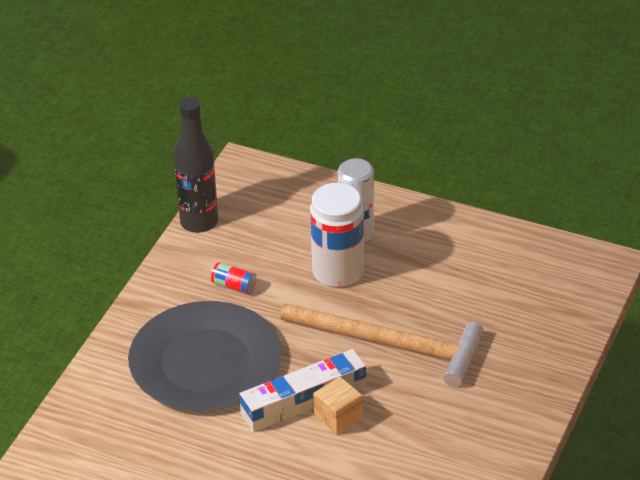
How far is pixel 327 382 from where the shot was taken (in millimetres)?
3043

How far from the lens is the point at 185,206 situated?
130.45 inches

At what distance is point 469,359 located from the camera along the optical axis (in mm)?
3101

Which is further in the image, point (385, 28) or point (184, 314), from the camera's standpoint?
point (385, 28)

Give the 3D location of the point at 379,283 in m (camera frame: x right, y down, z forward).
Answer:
(0.089, 0.065, 3.250)

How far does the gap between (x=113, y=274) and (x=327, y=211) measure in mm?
1195

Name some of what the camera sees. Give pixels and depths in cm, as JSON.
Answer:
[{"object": "jar", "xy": [337, 234], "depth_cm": 316.7}, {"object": "battery", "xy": [233, 278], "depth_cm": 322.4}]

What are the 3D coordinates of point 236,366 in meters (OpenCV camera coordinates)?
(-0.120, 0.182, 3.122)

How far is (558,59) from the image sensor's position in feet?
15.54

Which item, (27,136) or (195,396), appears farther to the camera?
(27,136)

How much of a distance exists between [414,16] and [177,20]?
0.53 meters

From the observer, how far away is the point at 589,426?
3.93 metres

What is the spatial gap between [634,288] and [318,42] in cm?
171.5

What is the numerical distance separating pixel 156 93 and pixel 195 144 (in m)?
1.47

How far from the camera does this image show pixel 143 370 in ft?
10.20

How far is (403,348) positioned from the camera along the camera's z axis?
3.14 meters

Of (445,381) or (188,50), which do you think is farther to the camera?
(188,50)

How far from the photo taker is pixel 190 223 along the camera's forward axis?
131.22 inches
